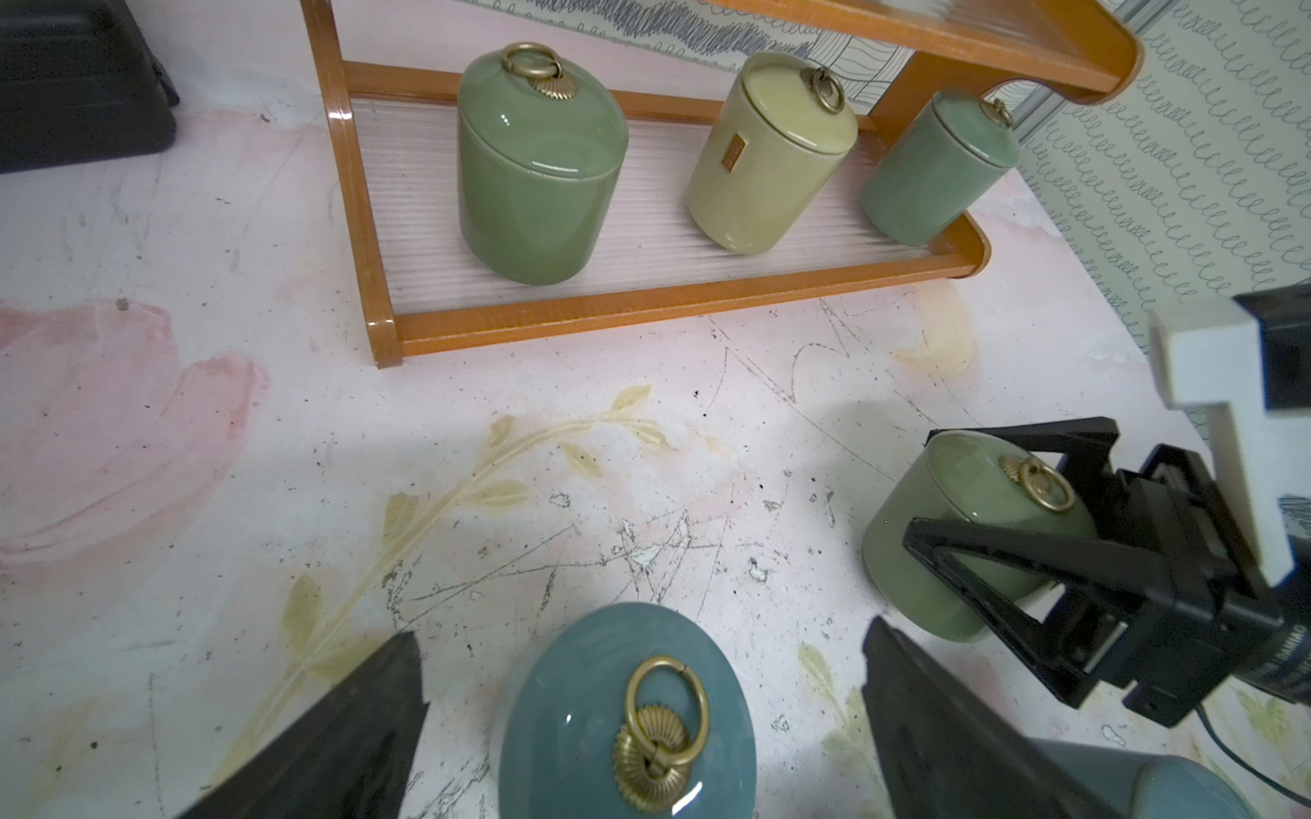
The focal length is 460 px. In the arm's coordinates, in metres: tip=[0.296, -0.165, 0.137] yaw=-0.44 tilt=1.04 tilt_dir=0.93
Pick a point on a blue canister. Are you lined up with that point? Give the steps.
Blue canister: pixel (630, 669)
Where the gripper would land if lowered straight down: (601, 666)
Error right in the image ~ 0.008 m
Error up in the image ~ -0.001 m
Image right, in the arm's axes = (cos(yaw), sin(yaw)) = (cos(-0.44), sin(-0.44)) = (0.905, -0.426)
Image up, in the arm's axes = (-sin(yaw), cos(yaw)) = (0.426, 0.905)
Move = error right * image right + error up * image up = 0.008 * (0.905, -0.426) + (-0.001) * (0.426, 0.905) = (0.007, -0.004) m
New position = tip + move = (0.296, -0.165) + (0.007, -0.004) = (0.303, -0.169) m
Distance to move = sqrt(0.007**2 + (-0.004)**2) = 0.008 m
Lined up (within 0.02 m)? 0.008 < 0.02, so yes
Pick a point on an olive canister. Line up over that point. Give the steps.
Olive canister: pixel (543, 129)
Where the gripper would land if lowered straight down: (601, 666)
Error right in the image ~ -0.040 m
Error up in the image ~ 0.180 m
Image right, in the arm's axes = (cos(yaw), sin(yaw)) = (cos(-0.44), sin(-0.44)) = (0.905, -0.426)
Image up, in the arm's axes = (-sin(yaw), cos(yaw)) = (0.426, 0.905)
Move = error right * image right + error up * image up = -0.040 * (0.905, -0.426) + 0.180 * (0.426, 0.905) = (0.040, 0.180) m
New position = tip + move = (0.296, -0.165) + (0.040, 0.180) = (0.336, 0.015) m
Distance to move = sqrt(0.040**2 + 0.180**2) = 0.184 m
Lined up before moving (within 0.02 m)? 0.184 >= 0.02, so no
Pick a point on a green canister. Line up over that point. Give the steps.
Green canister: pixel (958, 149)
Where the gripper would land if lowered straight down: (601, 666)
Error right in the image ~ 0.245 m
Error up in the image ~ 0.312 m
Image right, in the arm's axes = (cos(yaw), sin(yaw)) = (cos(-0.44), sin(-0.44)) = (0.905, -0.426)
Image up, in the arm's axes = (-sin(yaw), cos(yaw)) = (0.426, 0.905)
Move = error right * image right + error up * image up = 0.245 * (0.905, -0.426) + 0.312 * (0.426, 0.905) = (0.355, 0.178) m
New position = tip + move = (0.296, -0.165) + (0.355, 0.178) = (0.651, 0.013) m
Distance to move = sqrt(0.355**2 + 0.178**2) = 0.397 m
Lined up before moving (within 0.02 m)? 0.397 >= 0.02, so no
